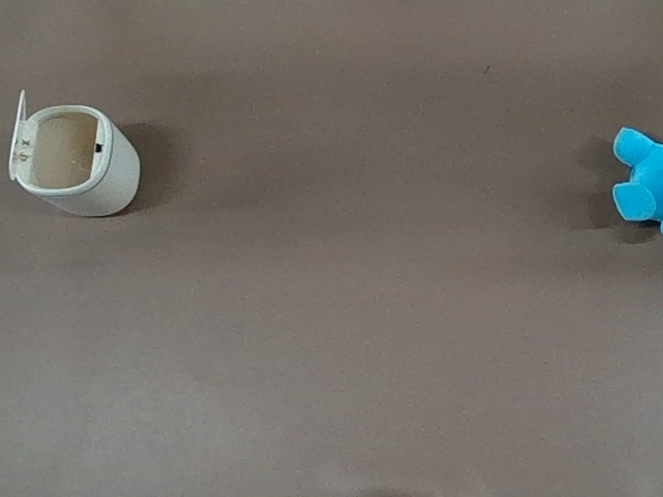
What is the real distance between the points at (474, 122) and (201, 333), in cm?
51.7
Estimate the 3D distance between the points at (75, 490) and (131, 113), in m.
0.554
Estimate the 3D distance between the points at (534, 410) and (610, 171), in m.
0.371
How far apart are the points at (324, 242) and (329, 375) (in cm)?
19.2
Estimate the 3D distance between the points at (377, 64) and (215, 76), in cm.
26.5
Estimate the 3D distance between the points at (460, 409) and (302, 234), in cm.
33.8
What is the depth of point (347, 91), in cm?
118.6
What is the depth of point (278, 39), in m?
1.226
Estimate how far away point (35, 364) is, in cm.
104.5
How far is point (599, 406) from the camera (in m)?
1.010
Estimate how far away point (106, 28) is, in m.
1.236
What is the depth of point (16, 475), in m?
0.991
